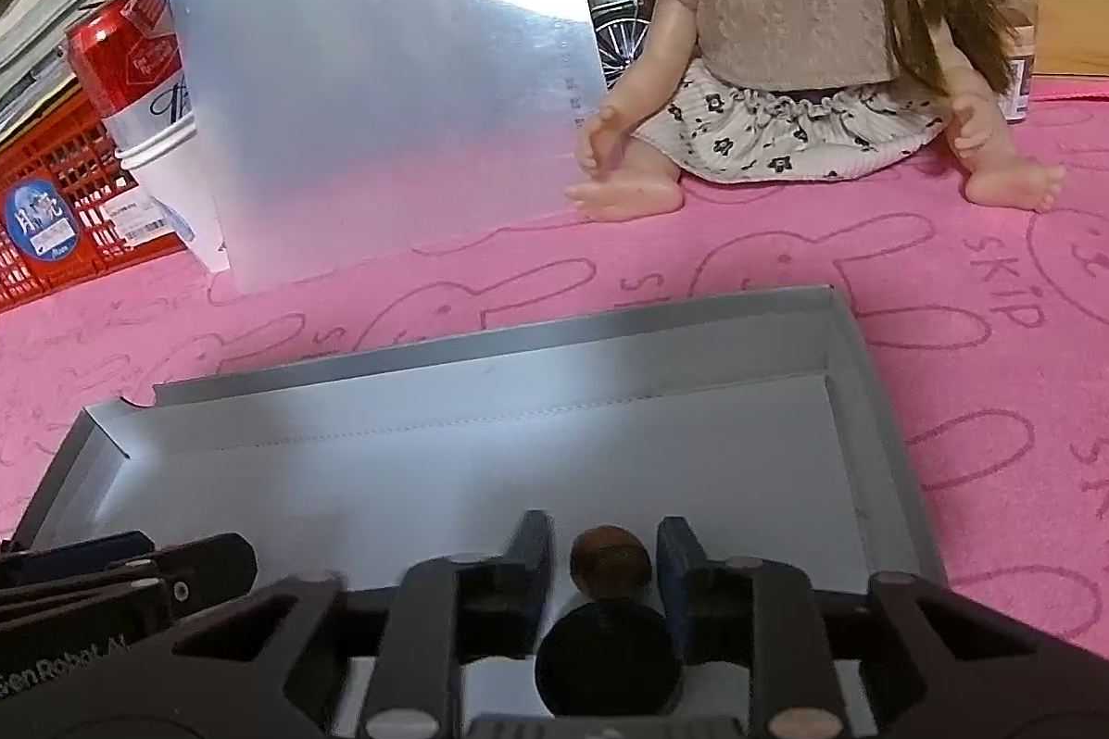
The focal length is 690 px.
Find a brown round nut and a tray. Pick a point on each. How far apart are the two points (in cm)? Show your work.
Brown round nut: pixel (611, 565), depth ≈ 16.4 cm
Tray: pixel (740, 414), depth ≈ 20.3 cm
Gap in the image plane ≈ 5.2 cm
Depth gap = 20.3 - 16.4 = 3.9 cm
Straight-line distance = √(gap in the image plane² + depth gap²) = √(5.2² + 3.9²) = 6.5 cm
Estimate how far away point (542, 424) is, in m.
0.216
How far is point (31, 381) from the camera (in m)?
0.354
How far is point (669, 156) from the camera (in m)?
0.307
